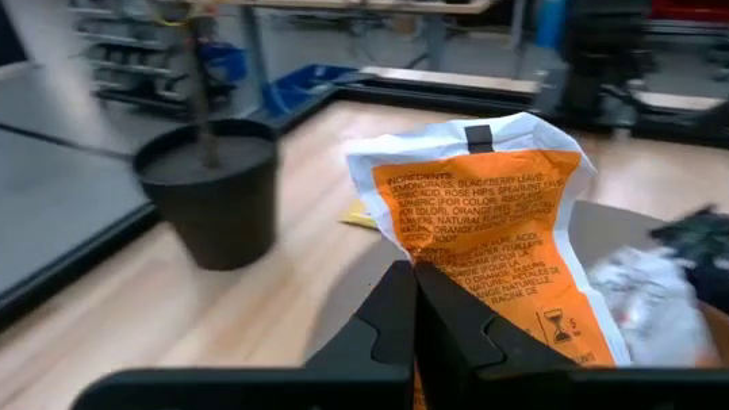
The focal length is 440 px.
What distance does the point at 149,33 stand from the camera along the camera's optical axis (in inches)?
107.51

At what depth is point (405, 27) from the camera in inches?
145.11

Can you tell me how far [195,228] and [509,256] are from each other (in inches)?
11.34

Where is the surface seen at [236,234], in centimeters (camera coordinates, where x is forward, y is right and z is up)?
(36.0, -10.5, -2.4)

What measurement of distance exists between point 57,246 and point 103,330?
70.52 inches

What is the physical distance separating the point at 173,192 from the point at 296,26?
4449mm

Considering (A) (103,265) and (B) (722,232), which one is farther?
(A) (103,265)

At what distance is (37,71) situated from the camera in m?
4.076

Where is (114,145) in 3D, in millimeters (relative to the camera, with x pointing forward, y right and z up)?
(2613, -1481, 352)

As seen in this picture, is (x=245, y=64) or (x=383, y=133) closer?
(x=383, y=133)

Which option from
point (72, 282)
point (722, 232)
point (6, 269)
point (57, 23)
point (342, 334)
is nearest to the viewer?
point (342, 334)

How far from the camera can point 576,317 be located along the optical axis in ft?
0.358

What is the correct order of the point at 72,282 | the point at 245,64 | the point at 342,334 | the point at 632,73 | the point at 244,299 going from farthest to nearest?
the point at 245,64 → the point at 632,73 → the point at 72,282 → the point at 244,299 → the point at 342,334

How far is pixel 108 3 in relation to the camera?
2.721 metres

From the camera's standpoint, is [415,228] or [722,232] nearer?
[415,228]

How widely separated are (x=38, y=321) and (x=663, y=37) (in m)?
4.193

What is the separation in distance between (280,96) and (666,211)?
8.541 feet

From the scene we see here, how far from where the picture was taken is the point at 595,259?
0.364 meters

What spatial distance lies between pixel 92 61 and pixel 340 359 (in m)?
3.699

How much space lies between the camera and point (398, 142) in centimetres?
11.2

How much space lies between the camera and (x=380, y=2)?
189.5 cm

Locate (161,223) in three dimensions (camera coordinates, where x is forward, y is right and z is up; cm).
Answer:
(44.9, -20.7, -1.9)

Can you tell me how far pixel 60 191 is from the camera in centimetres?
216.1
